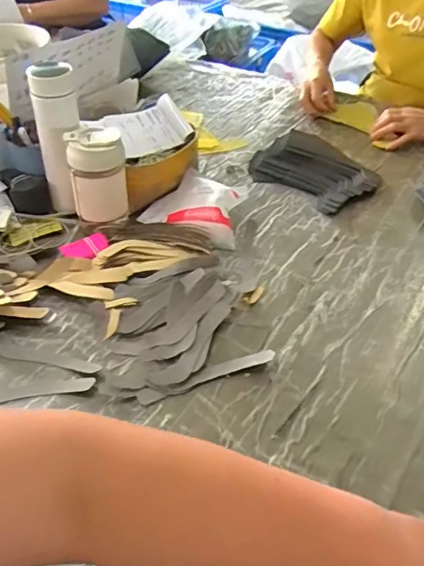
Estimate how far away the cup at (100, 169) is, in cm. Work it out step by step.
Edges: (91, 126), (104, 223)
Real size ≈ 14.7 cm
Size in pixels = √((104 − 91)² + (223 − 126)²) = 98 px
Focal length ≈ 510 px
Distance from the camera = focal length × real size / size in pixels = 510 × 14.7 / 98 = 76.5 cm
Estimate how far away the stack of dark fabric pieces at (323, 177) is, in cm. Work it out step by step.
Edges: (269, 145), (371, 193)
Real size ≈ 20.4 cm
Size in pixels = √((371 − 269)² + (193 − 145)²) = 113 px
Distance from the camera = focal length × real size / size in pixels = 510 × 20.4 / 113 = 92.1 cm
